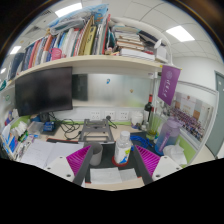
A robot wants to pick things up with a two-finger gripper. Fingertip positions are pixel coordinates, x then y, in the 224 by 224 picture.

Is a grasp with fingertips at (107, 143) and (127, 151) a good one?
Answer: No

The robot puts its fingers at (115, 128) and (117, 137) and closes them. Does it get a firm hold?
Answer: No

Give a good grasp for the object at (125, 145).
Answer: [[114, 136], [132, 143]]

